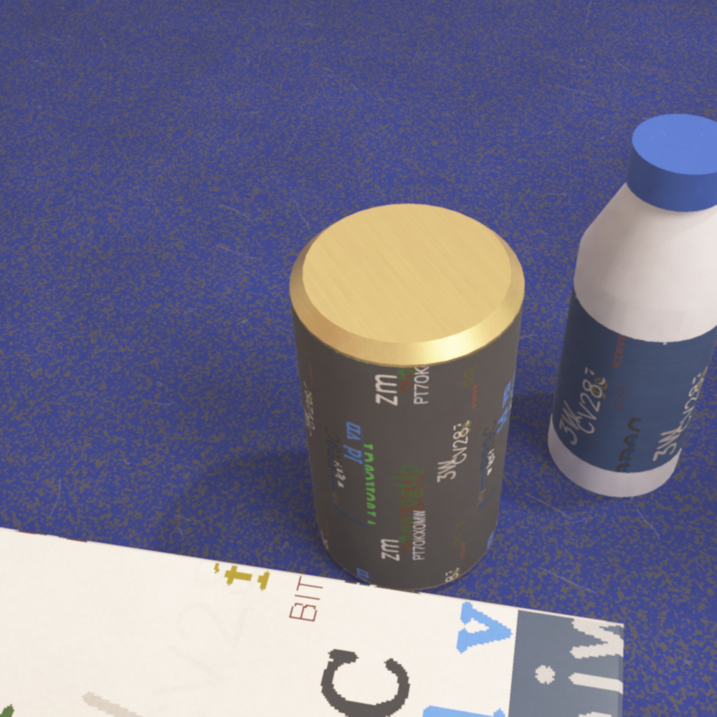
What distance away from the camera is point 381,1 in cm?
63.4

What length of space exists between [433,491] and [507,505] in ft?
0.254

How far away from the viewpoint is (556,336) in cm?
42.3

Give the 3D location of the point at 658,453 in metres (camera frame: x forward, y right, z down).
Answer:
(0.348, 0.106, 0.034)

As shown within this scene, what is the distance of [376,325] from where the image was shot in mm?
259

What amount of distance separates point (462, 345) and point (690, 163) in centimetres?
8.5

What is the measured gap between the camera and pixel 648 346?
1.007 feet

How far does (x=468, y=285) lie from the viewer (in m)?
0.268

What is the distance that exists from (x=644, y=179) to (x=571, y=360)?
7.7 centimetres

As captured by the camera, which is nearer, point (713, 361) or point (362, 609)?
point (362, 609)

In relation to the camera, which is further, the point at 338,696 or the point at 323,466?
the point at 323,466

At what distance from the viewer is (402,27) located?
0.610m

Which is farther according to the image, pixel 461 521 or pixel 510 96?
pixel 510 96

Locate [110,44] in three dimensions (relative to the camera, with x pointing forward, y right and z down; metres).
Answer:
(0.609, -0.153, -0.194)

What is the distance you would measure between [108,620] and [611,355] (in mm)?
204

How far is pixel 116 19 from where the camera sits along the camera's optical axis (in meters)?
0.631

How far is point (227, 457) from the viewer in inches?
15.15
